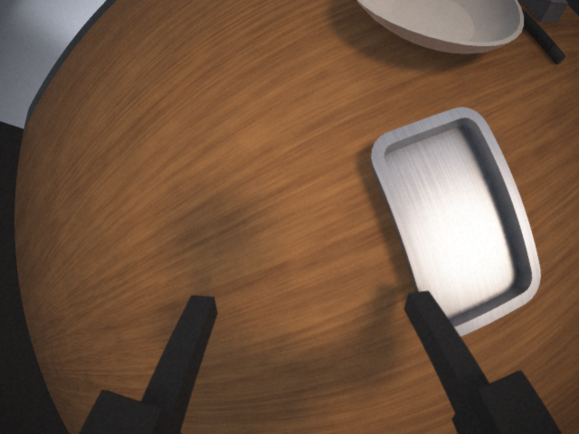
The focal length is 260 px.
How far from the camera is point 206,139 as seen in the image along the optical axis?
0.579ft

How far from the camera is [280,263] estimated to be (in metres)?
0.150

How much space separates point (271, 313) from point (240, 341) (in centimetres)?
3.2

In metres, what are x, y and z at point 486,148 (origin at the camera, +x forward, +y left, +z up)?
(0.106, -0.106, 0.037)

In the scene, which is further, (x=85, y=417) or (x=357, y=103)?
(x=85, y=417)

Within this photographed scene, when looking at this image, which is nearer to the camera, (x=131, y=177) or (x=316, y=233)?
(x=316, y=233)

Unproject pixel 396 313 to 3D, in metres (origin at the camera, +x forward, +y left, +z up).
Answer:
(0.126, -0.059, -0.053)

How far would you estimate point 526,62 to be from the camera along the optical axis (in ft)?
0.343

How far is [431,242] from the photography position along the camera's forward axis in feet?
0.398

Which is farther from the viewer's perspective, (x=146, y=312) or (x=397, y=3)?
(x=146, y=312)

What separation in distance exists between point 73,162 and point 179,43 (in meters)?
0.213

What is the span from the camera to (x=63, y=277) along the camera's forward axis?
0.242 m

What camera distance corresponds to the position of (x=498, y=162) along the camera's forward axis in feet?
0.329

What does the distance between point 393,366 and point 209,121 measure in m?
0.208

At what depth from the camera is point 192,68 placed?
193mm

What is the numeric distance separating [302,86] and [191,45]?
140mm

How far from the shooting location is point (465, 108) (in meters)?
0.107
